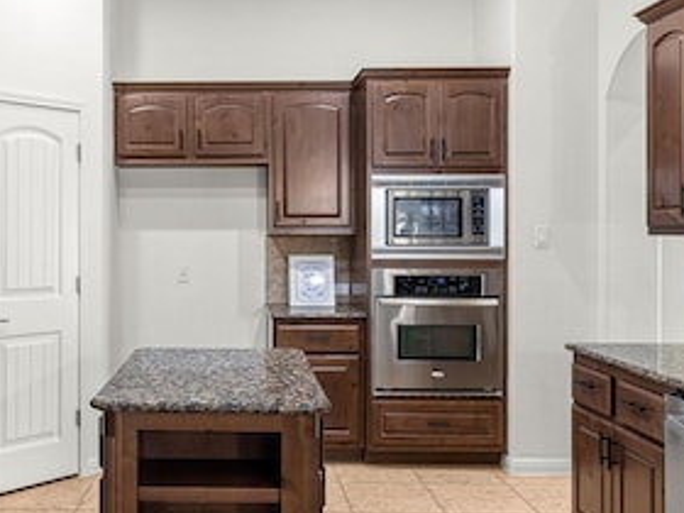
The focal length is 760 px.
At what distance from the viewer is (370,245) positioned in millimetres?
4601

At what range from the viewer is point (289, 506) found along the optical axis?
2128mm

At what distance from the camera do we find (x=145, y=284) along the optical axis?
5.03 m

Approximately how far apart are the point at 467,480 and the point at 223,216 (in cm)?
222

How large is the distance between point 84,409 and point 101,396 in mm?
2309

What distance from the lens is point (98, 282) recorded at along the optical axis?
13.9 feet

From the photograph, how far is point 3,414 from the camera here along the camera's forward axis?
12.4 ft

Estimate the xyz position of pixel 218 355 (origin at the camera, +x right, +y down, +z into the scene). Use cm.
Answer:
(-47, 37, 280)

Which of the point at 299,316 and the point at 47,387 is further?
the point at 299,316

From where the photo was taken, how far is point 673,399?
2809mm

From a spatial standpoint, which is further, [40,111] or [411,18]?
[411,18]

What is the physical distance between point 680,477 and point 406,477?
204 cm

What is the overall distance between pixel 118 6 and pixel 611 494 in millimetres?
4047

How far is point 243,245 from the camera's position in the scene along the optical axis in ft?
16.8

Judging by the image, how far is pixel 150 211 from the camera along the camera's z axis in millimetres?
5006

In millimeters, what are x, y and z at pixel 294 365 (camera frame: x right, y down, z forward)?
(-180, 378, 2664)

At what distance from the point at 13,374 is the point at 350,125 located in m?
2.59

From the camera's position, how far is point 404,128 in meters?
4.65

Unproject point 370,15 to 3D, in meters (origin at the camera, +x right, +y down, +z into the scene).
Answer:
(0.16, -1.65, 5.27)

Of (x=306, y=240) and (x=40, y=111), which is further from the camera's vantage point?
(x=306, y=240)

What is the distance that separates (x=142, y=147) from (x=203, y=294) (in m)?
1.08
